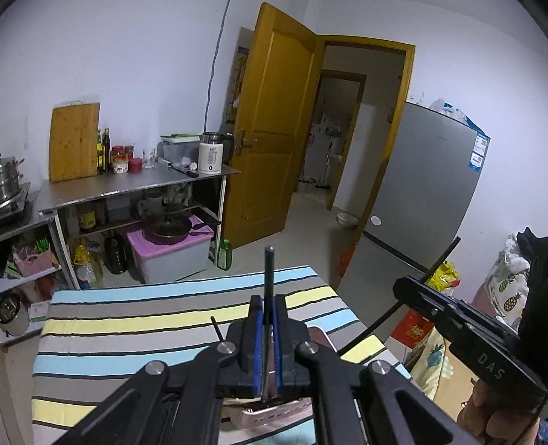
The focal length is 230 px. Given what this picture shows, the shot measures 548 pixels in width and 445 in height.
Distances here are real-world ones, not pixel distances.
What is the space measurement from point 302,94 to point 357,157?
1431 millimetres

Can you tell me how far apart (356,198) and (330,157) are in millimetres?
1349

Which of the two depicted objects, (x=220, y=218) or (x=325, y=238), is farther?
(x=325, y=238)

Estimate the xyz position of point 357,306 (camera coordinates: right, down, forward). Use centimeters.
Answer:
(54.0, 52.3, 133.9)

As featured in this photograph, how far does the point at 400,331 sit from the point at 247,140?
167.1 centimetres

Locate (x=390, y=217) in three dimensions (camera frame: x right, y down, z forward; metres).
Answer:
(0.615, -0.036, 1.118)

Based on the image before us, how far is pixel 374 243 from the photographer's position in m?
1.20

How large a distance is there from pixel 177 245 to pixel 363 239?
1.08 meters

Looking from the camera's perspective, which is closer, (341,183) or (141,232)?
(141,232)

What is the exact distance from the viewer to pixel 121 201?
1.21m

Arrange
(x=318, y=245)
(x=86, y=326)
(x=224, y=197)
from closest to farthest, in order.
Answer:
(x=86, y=326) → (x=224, y=197) → (x=318, y=245)

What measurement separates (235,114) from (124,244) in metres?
1.21

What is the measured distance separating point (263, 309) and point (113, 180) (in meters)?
1.25

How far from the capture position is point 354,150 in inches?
111.85

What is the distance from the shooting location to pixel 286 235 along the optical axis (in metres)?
2.34

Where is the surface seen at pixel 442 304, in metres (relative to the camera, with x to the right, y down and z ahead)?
(0.115, 0.052, 0.119)

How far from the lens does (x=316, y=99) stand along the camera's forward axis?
330.0 cm

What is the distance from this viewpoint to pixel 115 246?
4.131 ft

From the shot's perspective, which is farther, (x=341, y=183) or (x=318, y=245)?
(x=341, y=183)

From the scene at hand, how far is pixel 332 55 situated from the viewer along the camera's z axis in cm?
259.1

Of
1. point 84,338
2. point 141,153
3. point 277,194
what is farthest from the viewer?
point 277,194

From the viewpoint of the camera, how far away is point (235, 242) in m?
1.90

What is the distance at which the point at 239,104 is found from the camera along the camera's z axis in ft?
4.41
